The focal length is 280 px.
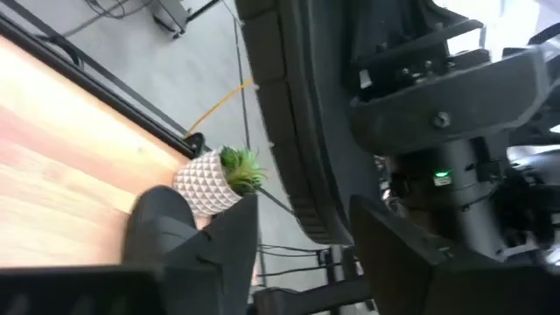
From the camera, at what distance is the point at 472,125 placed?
0.082 metres

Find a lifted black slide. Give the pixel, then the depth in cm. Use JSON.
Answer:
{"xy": [289, 131], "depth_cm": 11.5}

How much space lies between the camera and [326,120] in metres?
0.115

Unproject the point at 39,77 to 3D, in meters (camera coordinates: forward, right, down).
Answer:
(0.435, -0.376, -0.129)

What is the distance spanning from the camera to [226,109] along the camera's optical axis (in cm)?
314.6

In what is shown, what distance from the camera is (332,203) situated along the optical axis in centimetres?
12.6

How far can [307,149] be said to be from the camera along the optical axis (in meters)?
0.115

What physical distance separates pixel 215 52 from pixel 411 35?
370.9cm

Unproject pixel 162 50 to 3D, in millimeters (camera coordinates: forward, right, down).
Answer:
(2426, -1034, -948)

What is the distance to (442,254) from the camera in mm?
62

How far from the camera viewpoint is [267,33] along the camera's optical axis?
0.337 feet

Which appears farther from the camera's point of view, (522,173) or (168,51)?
(168,51)

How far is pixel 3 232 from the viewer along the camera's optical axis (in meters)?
0.321

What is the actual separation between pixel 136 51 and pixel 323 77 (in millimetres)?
2402

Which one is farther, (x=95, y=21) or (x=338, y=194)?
(x=95, y=21)

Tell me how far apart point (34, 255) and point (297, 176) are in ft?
1.273

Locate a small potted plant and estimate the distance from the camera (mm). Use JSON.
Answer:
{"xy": [219, 178], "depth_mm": 574}

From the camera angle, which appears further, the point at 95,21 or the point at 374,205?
the point at 95,21

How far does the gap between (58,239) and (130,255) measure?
182 millimetres
